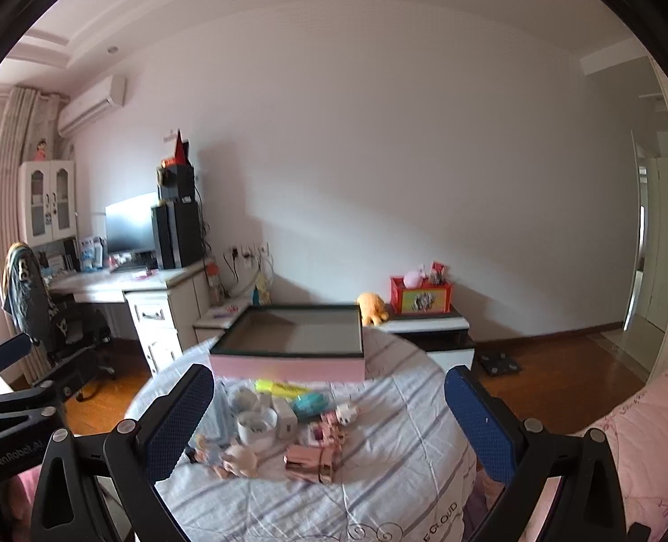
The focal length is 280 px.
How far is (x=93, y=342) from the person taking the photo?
4.047 feet

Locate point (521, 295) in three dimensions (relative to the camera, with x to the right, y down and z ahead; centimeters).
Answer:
(132.0, 14.8, 161.9)

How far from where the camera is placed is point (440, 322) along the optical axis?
4.366 ft

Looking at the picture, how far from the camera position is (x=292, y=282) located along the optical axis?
64.28 inches

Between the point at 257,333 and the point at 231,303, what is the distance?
1.027 meters

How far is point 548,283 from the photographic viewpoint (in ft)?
5.231

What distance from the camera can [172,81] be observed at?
135.4 centimetres

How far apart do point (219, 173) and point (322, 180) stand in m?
0.627

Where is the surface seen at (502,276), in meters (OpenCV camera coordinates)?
(1.124, 0.016, 1.597)

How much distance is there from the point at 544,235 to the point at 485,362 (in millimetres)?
986

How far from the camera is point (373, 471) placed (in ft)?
0.829

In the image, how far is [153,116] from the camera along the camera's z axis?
1.408 metres

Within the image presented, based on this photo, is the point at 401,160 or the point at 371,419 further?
the point at 401,160

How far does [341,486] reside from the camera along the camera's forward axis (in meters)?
0.234

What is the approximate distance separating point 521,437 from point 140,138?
2.226m

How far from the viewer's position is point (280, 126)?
4.740 ft

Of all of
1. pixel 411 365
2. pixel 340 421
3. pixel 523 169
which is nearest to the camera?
pixel 340 421

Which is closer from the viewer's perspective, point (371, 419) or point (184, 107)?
point (371, 419)

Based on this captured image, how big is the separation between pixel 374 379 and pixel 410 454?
17.2cm

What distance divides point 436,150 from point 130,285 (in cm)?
183.7

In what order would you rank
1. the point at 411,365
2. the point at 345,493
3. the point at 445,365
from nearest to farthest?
the point at 345,493
the point at 411,365
the point at 445,365

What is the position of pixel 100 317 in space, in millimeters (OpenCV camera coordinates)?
(-1628, 290, 1398)
